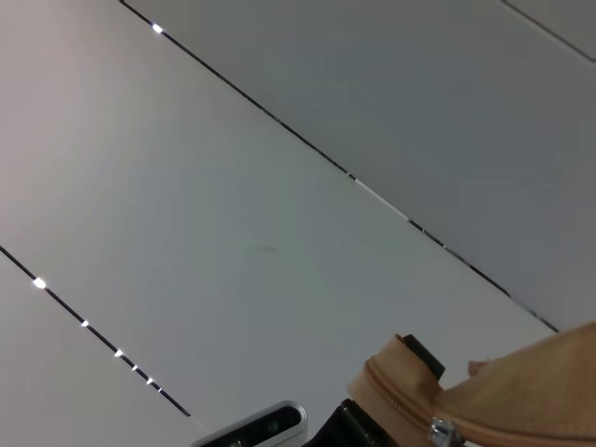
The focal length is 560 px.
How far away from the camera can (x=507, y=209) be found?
660 millimetres

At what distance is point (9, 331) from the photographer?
746 mm

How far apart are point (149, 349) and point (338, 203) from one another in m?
0.33

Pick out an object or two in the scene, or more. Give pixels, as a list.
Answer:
- zipper (396, 399)

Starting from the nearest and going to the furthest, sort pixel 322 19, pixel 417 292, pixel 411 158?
1. pixel 322 19
2. pixel 411 158
3. pixel 417 292

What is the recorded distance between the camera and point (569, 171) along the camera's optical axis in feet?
1.82

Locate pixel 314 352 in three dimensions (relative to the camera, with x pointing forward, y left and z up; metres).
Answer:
(0.760, -0.013, -0.172)

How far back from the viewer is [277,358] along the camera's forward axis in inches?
29.70

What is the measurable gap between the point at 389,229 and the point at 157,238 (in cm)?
33.1

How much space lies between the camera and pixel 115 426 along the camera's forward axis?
718mm

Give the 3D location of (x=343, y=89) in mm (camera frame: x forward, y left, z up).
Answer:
(690, -47, 165)

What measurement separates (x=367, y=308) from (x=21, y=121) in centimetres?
57.2

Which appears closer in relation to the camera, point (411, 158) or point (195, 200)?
point (411, 158)

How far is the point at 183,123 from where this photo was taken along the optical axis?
0.85 metres

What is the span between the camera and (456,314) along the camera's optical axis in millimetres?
786

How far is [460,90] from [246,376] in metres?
0.45

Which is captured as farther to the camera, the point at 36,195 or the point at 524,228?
the point at 36,195

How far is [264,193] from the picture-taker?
32.44 inches
